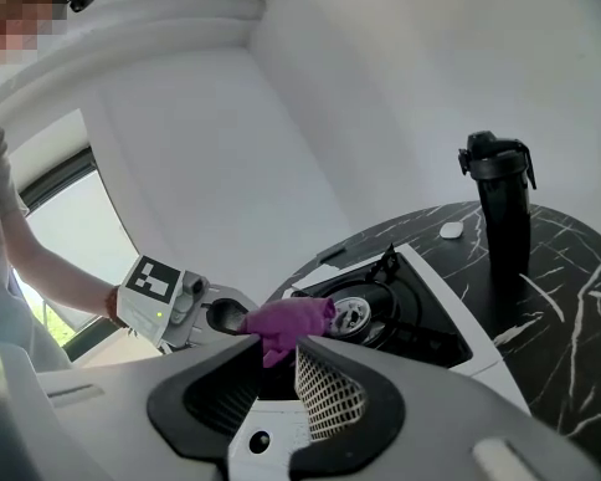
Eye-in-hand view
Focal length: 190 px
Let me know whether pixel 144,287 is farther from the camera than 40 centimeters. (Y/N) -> N
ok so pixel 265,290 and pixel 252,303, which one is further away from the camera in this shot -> pixel 265,290
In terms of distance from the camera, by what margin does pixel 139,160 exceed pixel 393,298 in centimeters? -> 34.4 centimeters
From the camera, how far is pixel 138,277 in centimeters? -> 15.5 centimeters
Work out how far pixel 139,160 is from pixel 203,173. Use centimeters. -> 26.8 centimeters
